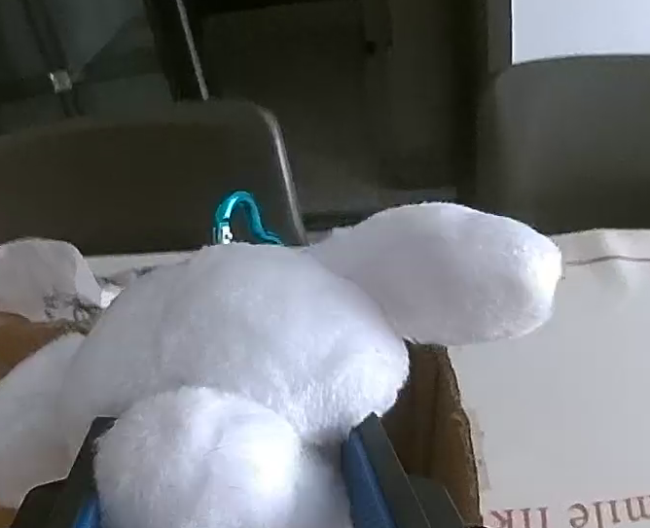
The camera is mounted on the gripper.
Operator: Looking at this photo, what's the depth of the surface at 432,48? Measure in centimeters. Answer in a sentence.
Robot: The estimated depth of the surface at 432,48 from the camera is 145.7 centimeters.
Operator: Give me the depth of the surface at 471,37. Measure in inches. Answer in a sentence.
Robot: From the viewpoint of this photo, the surface at 471,37 is 54.4 inches away.
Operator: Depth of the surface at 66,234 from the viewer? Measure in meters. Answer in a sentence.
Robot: The distance from the camera to the surface at 66,234 is 0.548 meters.
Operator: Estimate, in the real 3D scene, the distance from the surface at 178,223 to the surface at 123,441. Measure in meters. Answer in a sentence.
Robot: The surface at 123,441 lies at a distance from the surface at 178,223 of about 0.455 meters.
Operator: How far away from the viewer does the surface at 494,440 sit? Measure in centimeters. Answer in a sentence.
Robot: Seen from the camera, the surface at 494,440 lies at a depth of 36.4 centimeters.
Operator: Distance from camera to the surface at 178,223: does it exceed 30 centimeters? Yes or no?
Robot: Yes.
